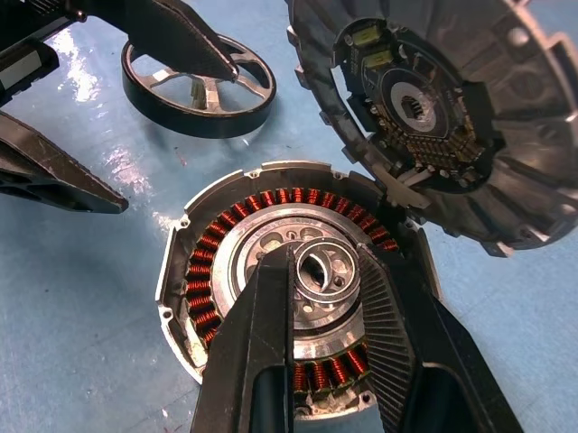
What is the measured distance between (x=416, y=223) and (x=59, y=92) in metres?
0.233

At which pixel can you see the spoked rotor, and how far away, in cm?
(200,85), 21.0 cm

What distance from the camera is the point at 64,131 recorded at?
0.210 m

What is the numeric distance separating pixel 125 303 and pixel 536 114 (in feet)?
0.503

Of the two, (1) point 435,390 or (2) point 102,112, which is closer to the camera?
(1) point 435,390

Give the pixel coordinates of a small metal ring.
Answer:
(323, 269)

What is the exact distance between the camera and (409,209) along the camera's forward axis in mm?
131

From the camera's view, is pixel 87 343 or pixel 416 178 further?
pixel 87 343

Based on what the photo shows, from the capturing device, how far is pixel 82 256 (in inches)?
6.45

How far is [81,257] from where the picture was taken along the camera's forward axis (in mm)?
164

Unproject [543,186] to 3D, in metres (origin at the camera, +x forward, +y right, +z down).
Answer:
(0.071, 0.051, -0.006)

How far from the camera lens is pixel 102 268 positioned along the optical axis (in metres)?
0.161

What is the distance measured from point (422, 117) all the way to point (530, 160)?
0.108ft

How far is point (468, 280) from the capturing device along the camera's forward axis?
6.35 inches

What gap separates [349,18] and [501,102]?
0.042 m

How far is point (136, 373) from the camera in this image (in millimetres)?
136

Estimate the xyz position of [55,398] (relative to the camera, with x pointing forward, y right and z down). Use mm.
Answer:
(131, -85, 66)

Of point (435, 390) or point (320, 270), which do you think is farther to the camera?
point (320, 270)

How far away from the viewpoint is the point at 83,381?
0.134 m
